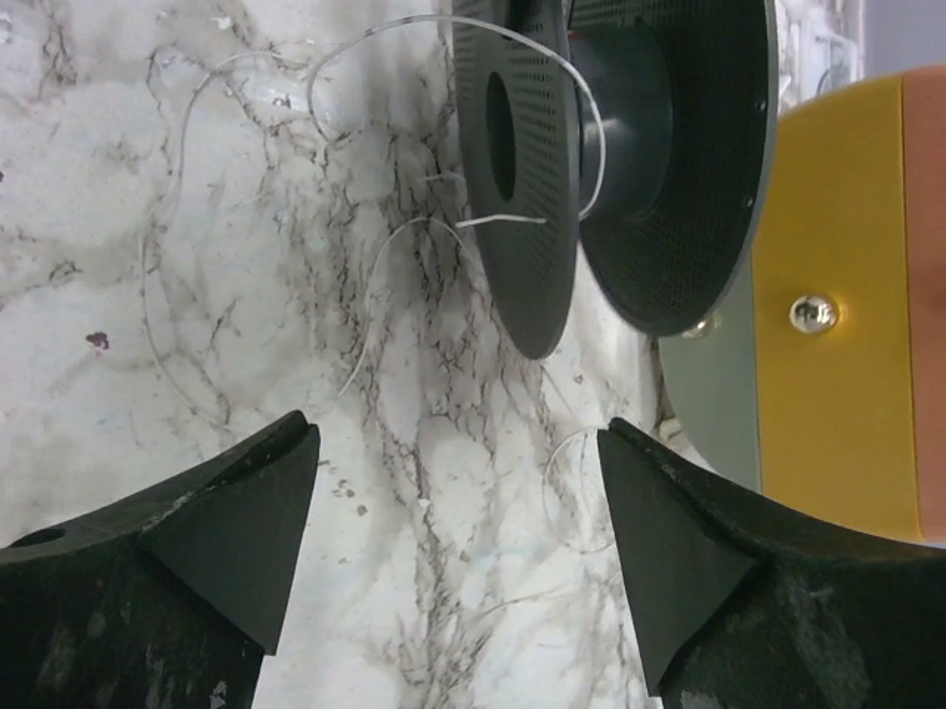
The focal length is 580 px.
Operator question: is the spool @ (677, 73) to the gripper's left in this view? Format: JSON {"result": false}
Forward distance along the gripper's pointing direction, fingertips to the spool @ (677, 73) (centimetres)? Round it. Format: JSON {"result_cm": 14}
